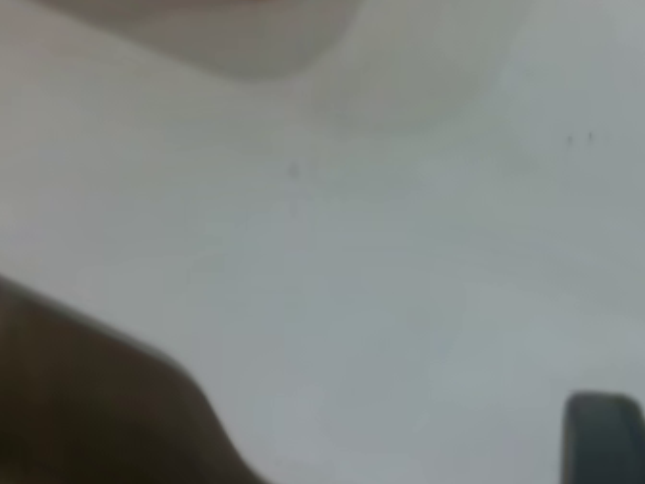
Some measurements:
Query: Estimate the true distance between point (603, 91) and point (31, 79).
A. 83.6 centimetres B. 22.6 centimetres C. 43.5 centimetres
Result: B
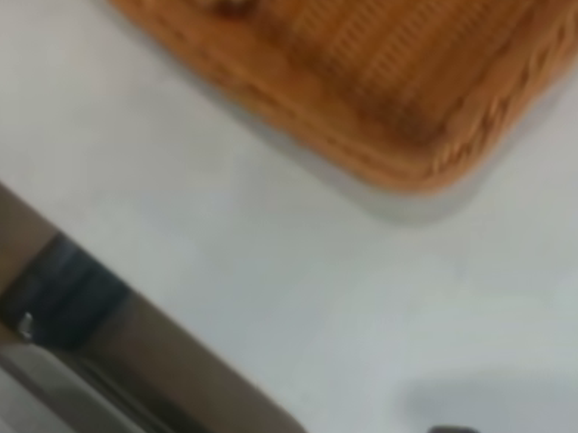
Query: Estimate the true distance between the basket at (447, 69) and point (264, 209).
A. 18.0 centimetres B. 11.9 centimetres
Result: B
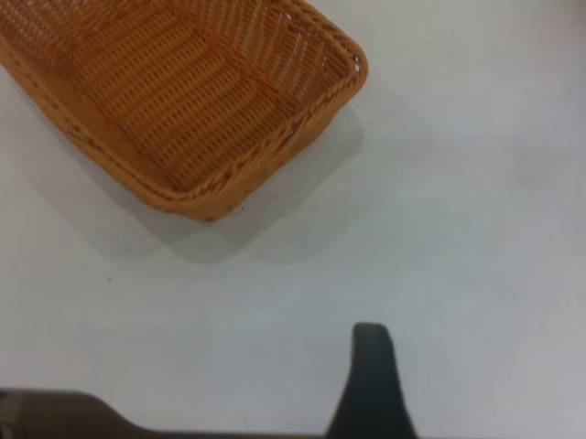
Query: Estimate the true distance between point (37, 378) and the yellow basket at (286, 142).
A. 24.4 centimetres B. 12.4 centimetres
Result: A
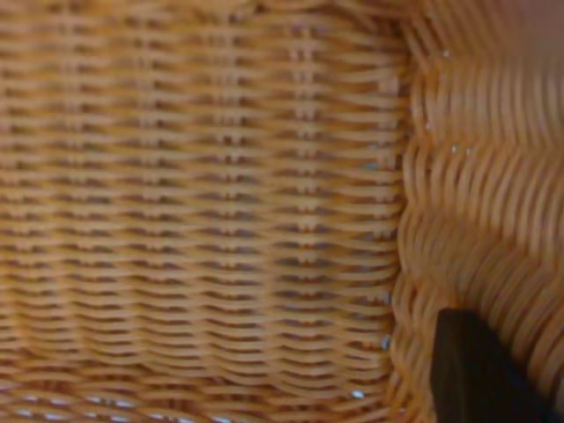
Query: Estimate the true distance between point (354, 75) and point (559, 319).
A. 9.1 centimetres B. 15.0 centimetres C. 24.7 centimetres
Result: A
